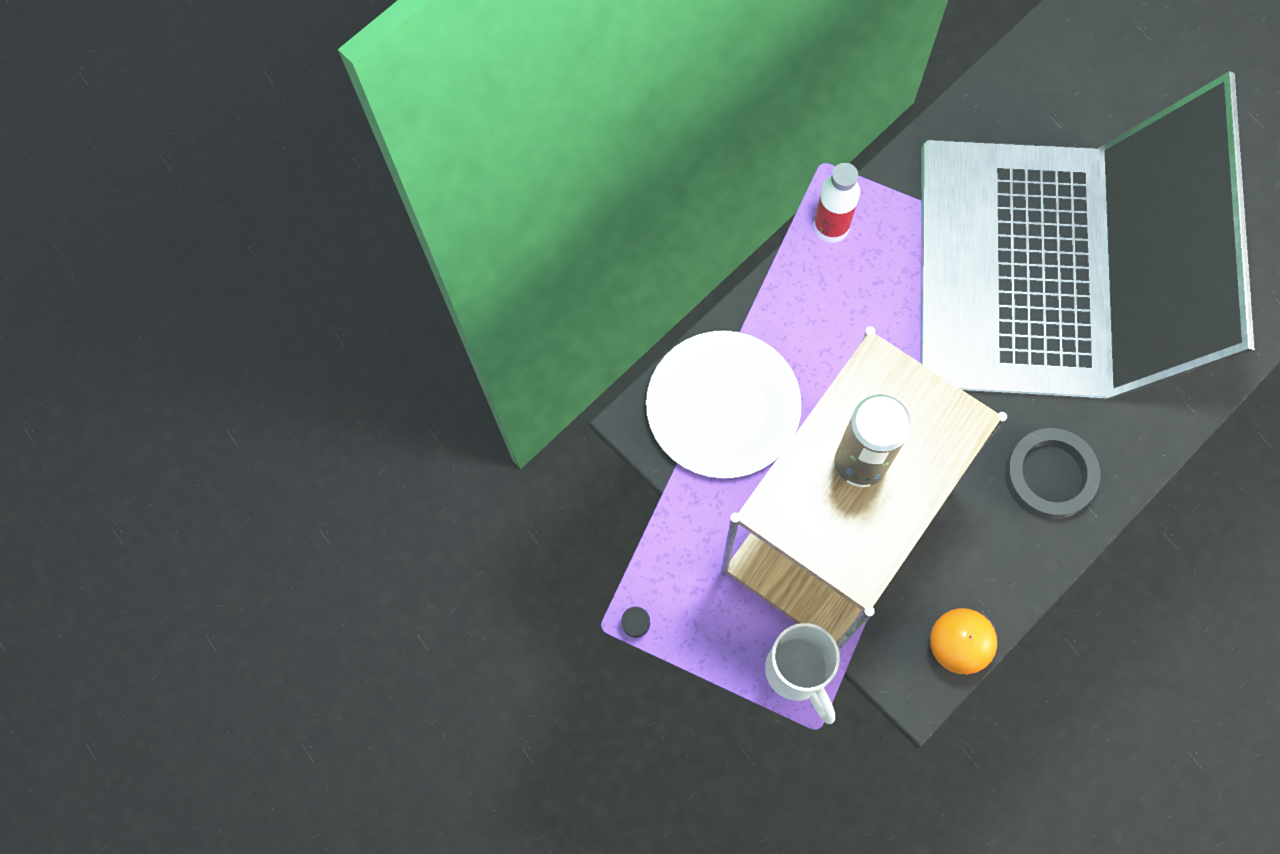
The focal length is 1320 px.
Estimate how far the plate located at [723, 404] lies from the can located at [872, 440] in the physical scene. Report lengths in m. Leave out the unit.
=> 0.46
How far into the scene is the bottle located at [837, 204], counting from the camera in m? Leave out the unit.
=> 1.57
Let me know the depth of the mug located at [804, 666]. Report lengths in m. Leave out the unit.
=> 1.51
